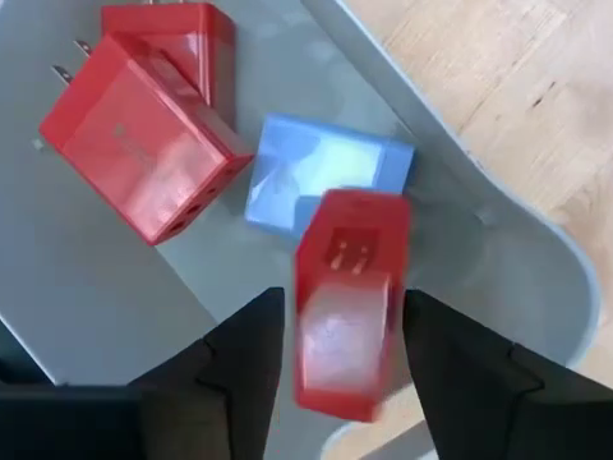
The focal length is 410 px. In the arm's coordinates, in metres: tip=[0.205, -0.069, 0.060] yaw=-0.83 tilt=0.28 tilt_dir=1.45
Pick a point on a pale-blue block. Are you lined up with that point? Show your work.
Pale-blue block: pixel (326, 166)
Spot straight below the gripper: (342, 306)
Offset right in the picture ≈ -0.009 m
Offset up in the picture ≈ 0.037 m
Picture right, in the arm's axes = (cos(yaw), sin(yaw)) = (cos(-0.83), sin(-0.83)) = (0.675, -0.738)
Picture up, in the arm's axes = (-sin(yaw), cos(yaw)) = (0.738, 0.675)
Move = offset right × picture right + offset up × picture up = -0.009 × (0.675, -0.738) + 0.037 × (0.738, 0.675) = (0.021, 0.032) m
Target = tip + move = (0.205, -0.069) + (0.021, 0.032) = (0.226, -0.037) m
Distance to move = √(0.021² + 0.032²) = 0.038 m
Lined up (within 0.02 m)? 0.038 ≥ 0.02, so no
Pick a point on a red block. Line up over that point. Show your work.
Red block: pixel (349, 288)
Spot straight below the gripper: (342, 306)
Offset right in the picture ≈ 0.003 m
Offset up in the picture ≈ 0.008 m
Picture right, in the arm's axes = (cos(yaw), sin(yaw)) = (cos(-0.83), sin(-0.83)) = (0.675, -0.738)
Picture up, in the arm's axes = (-sin(yaw), cos(yaw)) = (0.738, 0.675)
Move = offset right × picture right + offset up × picture up = 0.003 × (0.675, -0.738) + 0.008 × (0.738, 0.675) = (0.008, 0.003) m
Target = tip + move = (0.205, -0.069) + (0.008, 0.003) = (0.213, -0.066) m
Distance to move = √(0.008² + 0.003²) = 0.009 m
Lined up already (within 0.02 m)? 0.009 < 0.02, so yes
